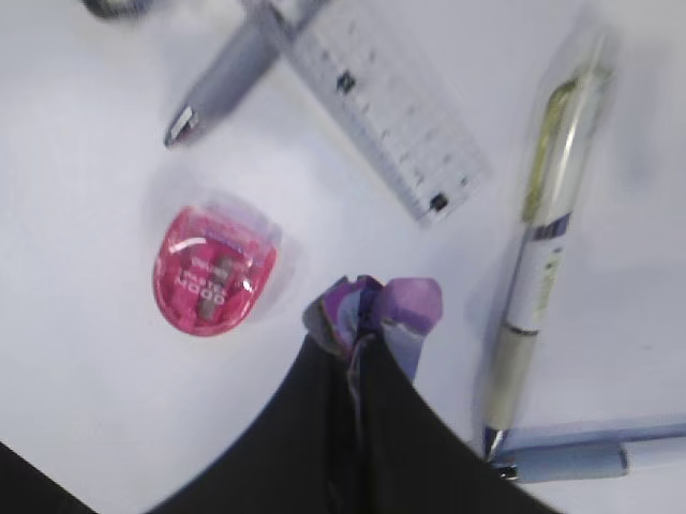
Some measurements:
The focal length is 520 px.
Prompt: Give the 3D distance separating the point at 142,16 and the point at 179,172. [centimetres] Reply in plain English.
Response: Going straight from the point at 142,16 to the point at 179,172 covers 5.1 centimetres.

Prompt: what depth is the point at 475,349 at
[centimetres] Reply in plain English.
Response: In this image, the depth of the point at 475,349 is roughly 19.7 centimetres.

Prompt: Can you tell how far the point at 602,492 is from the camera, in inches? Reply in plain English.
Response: The point at 602,492 appears at a camera distance of 8.2 inches.

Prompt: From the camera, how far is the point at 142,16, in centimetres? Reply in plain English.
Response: From the viewpoint of this photo, the point at 142,16 is 17.1 centimetres away.

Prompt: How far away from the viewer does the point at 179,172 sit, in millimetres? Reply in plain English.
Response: The point at 179,172 appears at a camera distance of 186 millimetres.

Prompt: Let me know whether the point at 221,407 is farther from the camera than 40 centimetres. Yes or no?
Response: No

